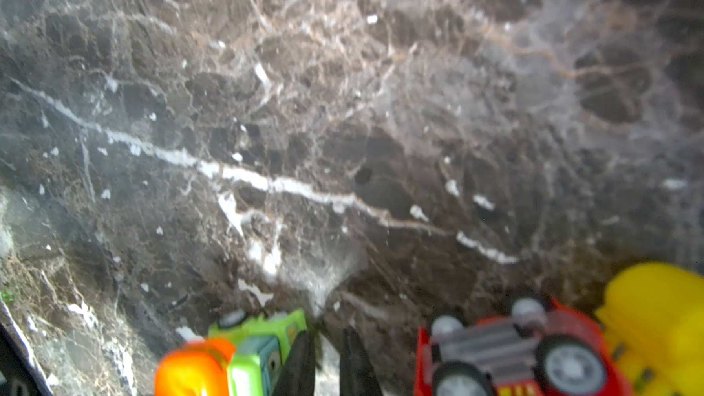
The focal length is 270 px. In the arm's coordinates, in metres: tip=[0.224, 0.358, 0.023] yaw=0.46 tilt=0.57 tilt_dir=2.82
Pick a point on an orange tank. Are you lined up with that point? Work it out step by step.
Orange tank: pixel (192, 393)
Where the gripper would land: (334, 325)
Error right in the picture ~ -0.036 m
Error up in the picture ~ -0.011 m
Picture right, in the arm's axes = (cos(yaw), sin(yaw)) = (cos(0.46), sin(0.46)) = (0.896, 0.444)
Picture up, in the arm's axes = (-sin(yaw), cos(yaw)) = (-0.444, 0.896)
Move = error right * picture right + error up * picture up = -0.036 * (0.896, 0.444) + (-0.011) * (-0.444, 0.896) = (-0.027, -0.026) m
Goal = tip + move = (0.224, 0.358) + (-0.027, -0.026) = (0.197, 0.332) m
Distance to move = sqrt((-0.027)**2 + (-0.026)**2) = 0.037 m
Lined up (within 0.02 m)? 0.037 >= 0.02, so no
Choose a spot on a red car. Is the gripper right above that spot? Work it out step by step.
Red car: pixel (522, 363)
Where the gripper would land: (334, 325)
Error right in the picture ~ 0.054 m
Error up in the picture ~ 0.018 m, ignoring height (the point only appears below the landing spot because of the viewpoint)
Picture right, in the arm's axes = (cos(yaw), sin(yaw)) = (cos(0.46), sin(0.46)) = (0.896, 0.444)
Picture up, in the arm's axes = (-sin(yaw), cos(yaw)) = (-0.444, 0.896)
Move = error right * picture right + error up * picture up = 0.054 * (0.896, 0.444) + 0.018 * (-0.444, 0.896) = (0.040, 0.040) m
Goal = tip + move = (0.224, 0.358) + (0.040, 0.040) = (0.264, 0.398) m
Distance to move = sqrt(0.040**2 + 0.040**2) = 0.057 m
Lined up (within 0.02 m)? 0.057 >= 0.02, so no
